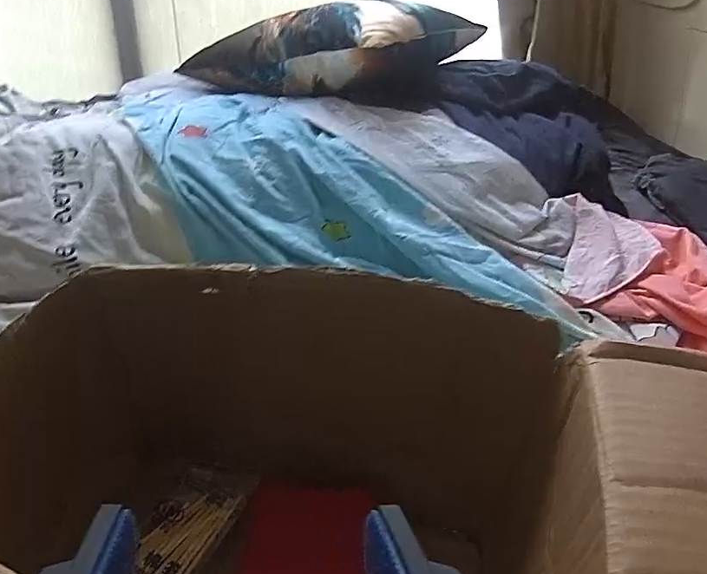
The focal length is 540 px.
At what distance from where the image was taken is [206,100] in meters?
0.68

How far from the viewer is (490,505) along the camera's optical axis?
0.869 ft

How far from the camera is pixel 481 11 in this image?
49.60 inches

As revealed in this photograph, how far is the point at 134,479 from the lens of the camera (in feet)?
0.98

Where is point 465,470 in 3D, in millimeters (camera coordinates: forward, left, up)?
(259, -60, -91)

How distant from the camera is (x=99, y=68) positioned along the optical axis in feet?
3.92

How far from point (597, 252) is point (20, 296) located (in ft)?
2.03

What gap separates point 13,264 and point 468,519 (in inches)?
19.37

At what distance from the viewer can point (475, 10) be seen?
4.135 ft

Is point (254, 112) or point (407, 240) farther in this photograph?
point (254, 112)

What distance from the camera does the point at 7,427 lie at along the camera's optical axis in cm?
20.4

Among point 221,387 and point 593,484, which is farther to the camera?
point 221,387

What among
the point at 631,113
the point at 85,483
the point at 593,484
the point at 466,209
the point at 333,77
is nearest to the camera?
the point at 593,484

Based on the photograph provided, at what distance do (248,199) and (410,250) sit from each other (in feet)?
0.58

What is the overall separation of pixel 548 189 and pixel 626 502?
527 mm

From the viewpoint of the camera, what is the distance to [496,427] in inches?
9.51

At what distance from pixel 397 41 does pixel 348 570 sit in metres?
0.62

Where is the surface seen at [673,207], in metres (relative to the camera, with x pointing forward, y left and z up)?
(0.750, -0.523, 0.150)

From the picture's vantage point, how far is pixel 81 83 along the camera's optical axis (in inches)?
47.24

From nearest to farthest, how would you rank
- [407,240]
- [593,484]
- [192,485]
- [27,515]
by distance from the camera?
1. [593,484]
2. [27,515]
3. [192,485]
4. [407,240]

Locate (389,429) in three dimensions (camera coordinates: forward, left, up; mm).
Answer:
(262, -19, -71)

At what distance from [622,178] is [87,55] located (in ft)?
4.09

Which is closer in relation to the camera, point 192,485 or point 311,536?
point 311,536
